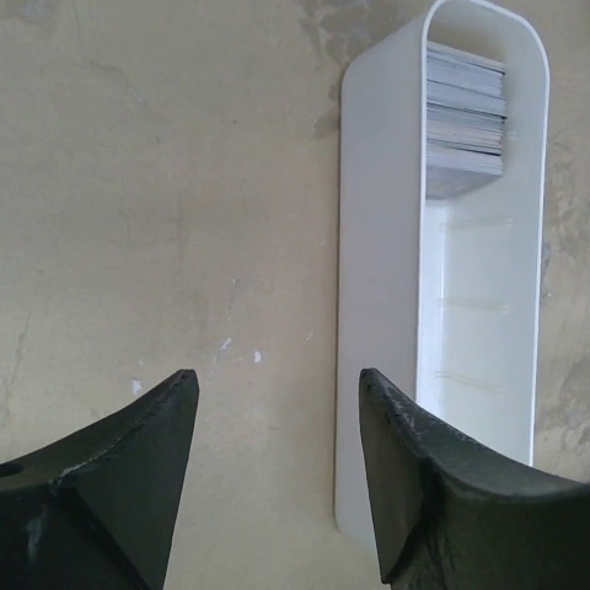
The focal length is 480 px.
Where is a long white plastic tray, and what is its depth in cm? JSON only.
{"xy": [440, 275], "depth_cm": 35.5}
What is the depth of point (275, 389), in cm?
29.6
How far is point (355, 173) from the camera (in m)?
0.287
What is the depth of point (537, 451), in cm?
43.5
